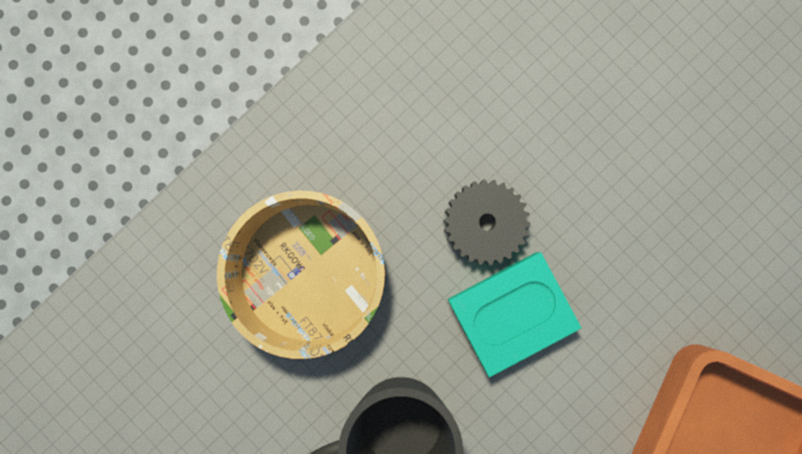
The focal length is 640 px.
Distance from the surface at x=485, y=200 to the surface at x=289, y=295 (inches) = 5.9
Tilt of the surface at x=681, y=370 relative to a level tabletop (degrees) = 90
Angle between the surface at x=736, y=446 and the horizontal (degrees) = 0
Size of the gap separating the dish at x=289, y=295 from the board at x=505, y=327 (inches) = 1.8
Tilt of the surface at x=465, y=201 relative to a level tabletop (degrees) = 0
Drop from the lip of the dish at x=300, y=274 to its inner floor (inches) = 1.5
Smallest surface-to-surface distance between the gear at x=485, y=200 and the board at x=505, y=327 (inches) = 0.2
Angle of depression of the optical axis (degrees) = 88
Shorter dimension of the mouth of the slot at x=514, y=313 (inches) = 1.1
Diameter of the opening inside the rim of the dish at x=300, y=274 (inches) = 3.9
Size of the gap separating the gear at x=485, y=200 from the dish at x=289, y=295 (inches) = 1.8
